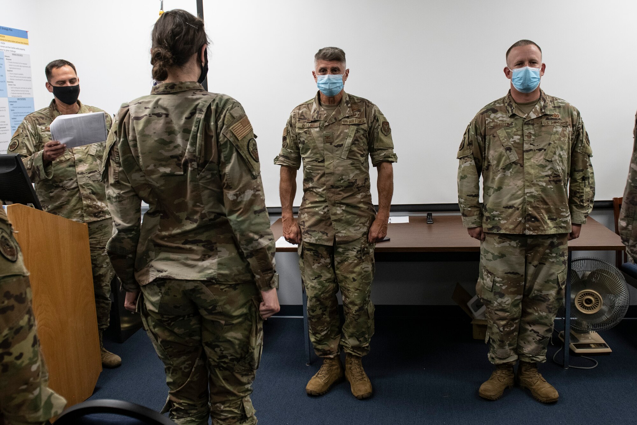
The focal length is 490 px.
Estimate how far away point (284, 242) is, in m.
2.92
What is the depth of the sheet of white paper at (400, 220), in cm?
334.6
